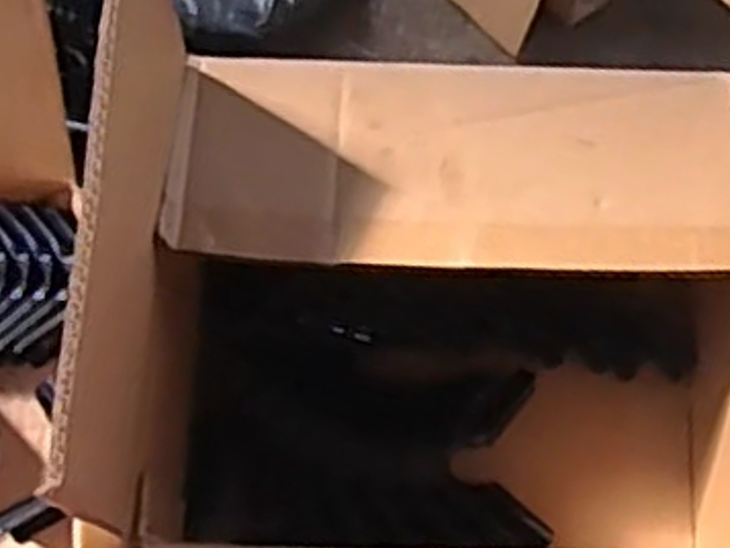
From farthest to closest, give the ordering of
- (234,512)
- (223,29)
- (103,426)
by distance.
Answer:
(223,29)
(234,512)
(103,426)

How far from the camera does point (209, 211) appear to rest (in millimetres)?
620

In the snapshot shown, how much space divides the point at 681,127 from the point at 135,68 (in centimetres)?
28.6

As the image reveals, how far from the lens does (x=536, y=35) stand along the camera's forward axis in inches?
32.45

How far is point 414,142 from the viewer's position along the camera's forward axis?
65.2 cm

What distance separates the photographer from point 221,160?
0.64 metres

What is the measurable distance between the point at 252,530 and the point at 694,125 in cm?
33.7

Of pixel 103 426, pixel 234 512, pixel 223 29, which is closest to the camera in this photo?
pixel 103 426

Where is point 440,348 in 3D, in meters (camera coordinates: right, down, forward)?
(0.045, 0.045, 0.717)

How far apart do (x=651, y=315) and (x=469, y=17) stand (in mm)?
241

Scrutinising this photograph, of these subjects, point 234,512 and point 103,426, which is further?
point 234,512

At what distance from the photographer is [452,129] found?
65.9cm

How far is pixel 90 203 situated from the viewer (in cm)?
51.3

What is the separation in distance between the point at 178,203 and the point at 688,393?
331 mm

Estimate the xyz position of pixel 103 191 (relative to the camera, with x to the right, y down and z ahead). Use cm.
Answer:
(-11.1, -3.5, 51.9)

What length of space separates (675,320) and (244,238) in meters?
0.28

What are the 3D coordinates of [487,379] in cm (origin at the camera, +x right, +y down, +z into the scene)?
(7.4, 6.3, 71.8)

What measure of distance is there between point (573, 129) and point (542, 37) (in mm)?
190

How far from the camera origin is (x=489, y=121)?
66.3 cm

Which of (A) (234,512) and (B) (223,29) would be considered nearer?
(A) (234,512)

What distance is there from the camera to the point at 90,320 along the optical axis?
20.06 inches

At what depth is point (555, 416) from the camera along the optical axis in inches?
28.52
